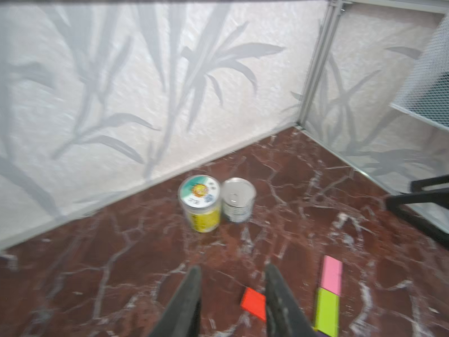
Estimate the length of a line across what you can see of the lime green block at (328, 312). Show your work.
True span: about 3.8 cm
Edges: (316, 312), (338, 312)
Span in pixels = 338 - 316 = 22 px
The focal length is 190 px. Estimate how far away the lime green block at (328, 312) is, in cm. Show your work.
Distance from the camera = focal length * true span / span in pixels = 190 * 3.8 / 22 = 32.8 cm
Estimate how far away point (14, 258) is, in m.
0.356
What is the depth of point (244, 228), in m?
0.424
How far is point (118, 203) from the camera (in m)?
0.449
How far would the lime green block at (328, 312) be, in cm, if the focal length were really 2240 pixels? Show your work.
Distance from the camera = focal length * true span / span in pixels = 2240 * 3.8 / 22 = 386.9 cm
